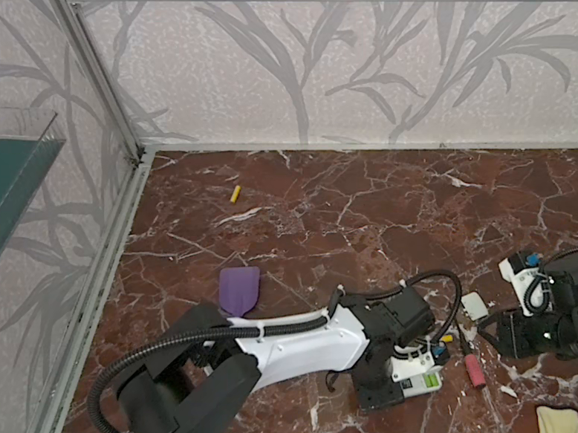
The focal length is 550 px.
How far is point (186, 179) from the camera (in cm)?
119.1
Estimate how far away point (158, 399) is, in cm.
48.9
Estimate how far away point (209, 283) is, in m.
1.030
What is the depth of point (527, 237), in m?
1.095
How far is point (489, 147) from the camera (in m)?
1.288
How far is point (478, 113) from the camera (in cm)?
123.5
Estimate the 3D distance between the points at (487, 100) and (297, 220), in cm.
49.0
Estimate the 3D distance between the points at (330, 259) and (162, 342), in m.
0.618
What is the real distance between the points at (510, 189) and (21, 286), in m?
0.932
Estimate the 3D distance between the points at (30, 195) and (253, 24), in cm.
50.8
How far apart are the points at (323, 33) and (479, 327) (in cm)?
62.2
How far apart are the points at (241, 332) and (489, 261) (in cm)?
64.8
